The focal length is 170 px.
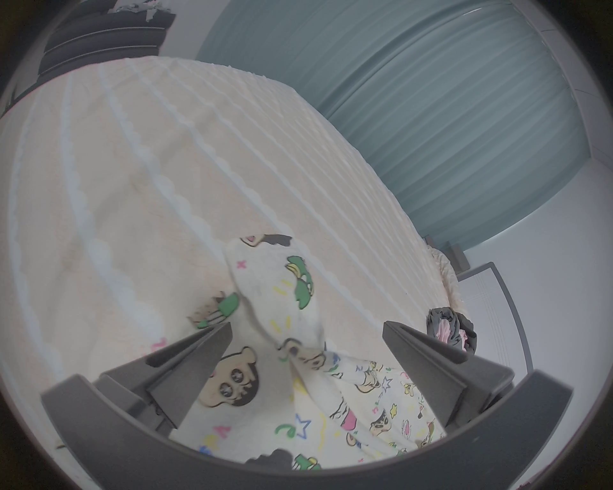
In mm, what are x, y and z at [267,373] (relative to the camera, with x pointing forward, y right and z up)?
(106, -30, -99)

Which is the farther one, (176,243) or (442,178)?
(442,178)

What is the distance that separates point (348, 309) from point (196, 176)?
0.236 m

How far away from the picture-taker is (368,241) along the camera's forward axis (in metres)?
0.340

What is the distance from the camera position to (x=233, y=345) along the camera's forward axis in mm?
104

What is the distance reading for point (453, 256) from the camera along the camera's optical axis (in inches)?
48.16

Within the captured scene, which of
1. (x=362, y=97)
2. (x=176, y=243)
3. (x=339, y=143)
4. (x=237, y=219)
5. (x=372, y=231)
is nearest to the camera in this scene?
(x=176, y=243)

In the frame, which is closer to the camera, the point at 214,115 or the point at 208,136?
the point at 208,136

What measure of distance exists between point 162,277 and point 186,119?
0.723ft

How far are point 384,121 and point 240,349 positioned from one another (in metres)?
1.387

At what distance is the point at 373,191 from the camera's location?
59.6 cm

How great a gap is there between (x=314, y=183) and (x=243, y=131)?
0.512ft

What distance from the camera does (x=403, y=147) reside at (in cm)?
98.6

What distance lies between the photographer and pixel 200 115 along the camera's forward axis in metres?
0.187

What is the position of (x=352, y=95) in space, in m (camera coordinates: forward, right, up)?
(0.887, 0.325, 1.041)

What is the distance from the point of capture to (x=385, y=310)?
0.868 feet

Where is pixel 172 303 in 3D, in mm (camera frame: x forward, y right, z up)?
(90, -91, -40)

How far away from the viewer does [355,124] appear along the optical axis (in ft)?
3.308

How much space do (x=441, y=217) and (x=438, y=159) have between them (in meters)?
0.489

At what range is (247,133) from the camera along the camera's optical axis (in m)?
0.240

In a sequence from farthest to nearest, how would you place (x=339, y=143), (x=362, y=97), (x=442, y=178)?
(x=442, y=178) → (x=362, y=97) → (x=339, y=143)

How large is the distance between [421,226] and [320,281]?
1.483 meters
